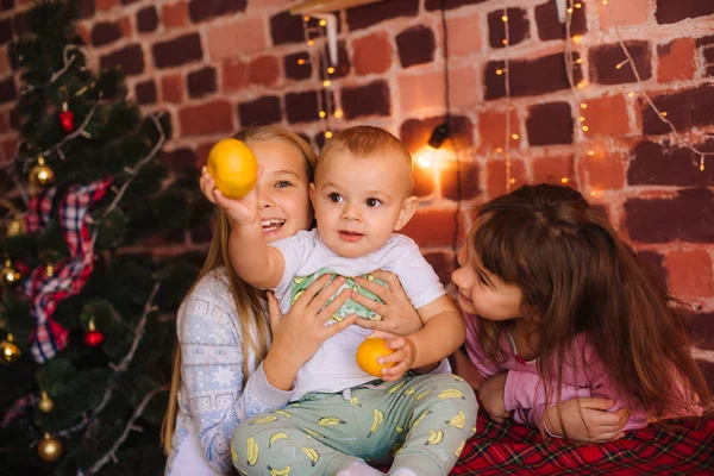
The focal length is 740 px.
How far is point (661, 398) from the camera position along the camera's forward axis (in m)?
1.46

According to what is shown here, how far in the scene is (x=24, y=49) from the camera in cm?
223

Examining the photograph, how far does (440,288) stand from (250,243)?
0.45 meters

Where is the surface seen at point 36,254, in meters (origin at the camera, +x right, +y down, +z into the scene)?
(-0.96, 0.05, 2.24)

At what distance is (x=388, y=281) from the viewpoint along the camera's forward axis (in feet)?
5.11

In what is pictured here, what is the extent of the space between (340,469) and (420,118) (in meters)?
1.13

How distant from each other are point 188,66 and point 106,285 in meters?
0.84

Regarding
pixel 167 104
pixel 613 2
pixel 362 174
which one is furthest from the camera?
pixel 167 104

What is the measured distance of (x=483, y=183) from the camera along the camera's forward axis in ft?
6.66

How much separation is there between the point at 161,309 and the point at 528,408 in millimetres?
1225

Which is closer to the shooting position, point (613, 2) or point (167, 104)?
point (613, 2)

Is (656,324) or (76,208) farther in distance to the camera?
(76,208)

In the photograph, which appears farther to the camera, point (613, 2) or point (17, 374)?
point (17, 374)

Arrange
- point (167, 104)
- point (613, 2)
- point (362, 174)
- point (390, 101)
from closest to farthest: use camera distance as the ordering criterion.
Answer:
1. point (362, 174)
2. point (613, 2)
3. point (390, 101)
4. point (167, 104)

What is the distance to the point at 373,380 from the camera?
1.49 meters

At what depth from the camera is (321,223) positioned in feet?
4.93

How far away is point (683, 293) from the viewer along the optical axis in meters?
1.79

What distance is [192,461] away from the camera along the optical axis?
162 cm

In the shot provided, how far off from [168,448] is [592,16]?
1432 mm

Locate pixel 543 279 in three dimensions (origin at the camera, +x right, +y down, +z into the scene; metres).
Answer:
(0.36, 0.08, 1.42)

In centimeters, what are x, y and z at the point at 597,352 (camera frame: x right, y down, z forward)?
(48, 23, 149)

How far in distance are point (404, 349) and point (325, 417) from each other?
0.21 meters

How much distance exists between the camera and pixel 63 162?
2223 millimetres
